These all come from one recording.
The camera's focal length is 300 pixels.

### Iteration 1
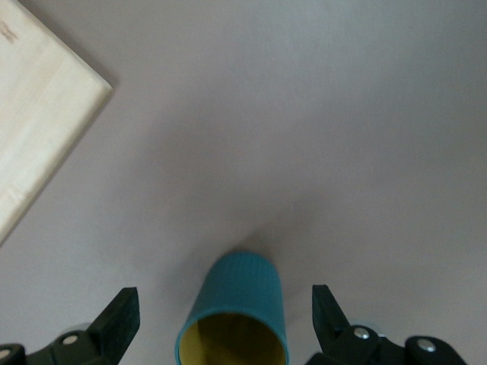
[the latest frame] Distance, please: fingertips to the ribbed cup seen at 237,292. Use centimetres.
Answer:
The ribbed cup seen at 237,292 is 6.3 centimeters away.

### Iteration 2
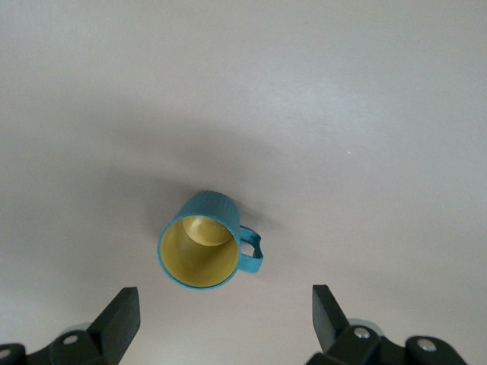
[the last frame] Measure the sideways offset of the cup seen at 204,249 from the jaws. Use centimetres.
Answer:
Approximately 3.9 centimeters to the left.
